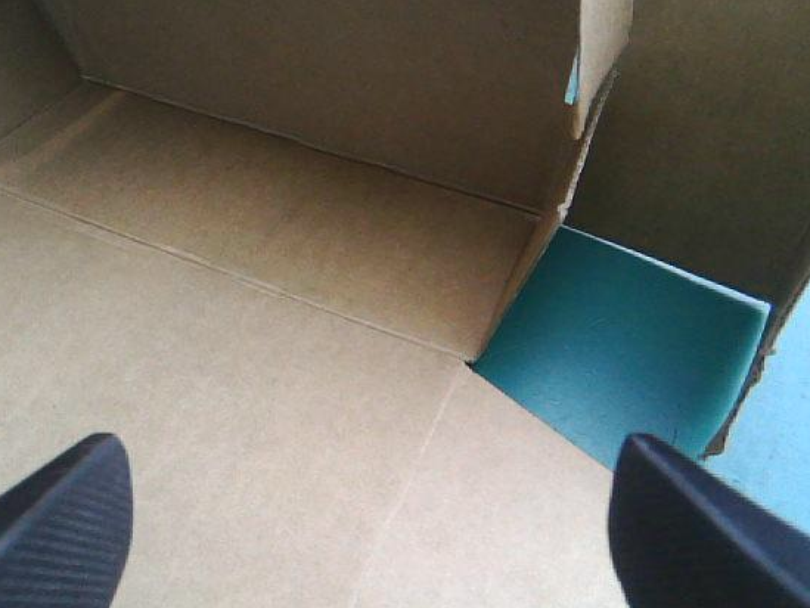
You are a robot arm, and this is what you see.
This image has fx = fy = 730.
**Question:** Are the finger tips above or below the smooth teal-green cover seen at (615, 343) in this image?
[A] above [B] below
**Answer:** [B] below

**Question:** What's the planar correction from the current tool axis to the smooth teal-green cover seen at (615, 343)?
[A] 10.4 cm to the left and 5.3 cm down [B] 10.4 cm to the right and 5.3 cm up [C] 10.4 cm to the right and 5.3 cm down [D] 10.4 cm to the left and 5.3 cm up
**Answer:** [C] 10.4 cm to the right and 5.3 cm down

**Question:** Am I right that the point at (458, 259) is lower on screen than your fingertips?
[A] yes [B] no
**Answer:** [B] no

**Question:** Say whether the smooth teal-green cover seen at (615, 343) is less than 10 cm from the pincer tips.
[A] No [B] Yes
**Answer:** [A] No

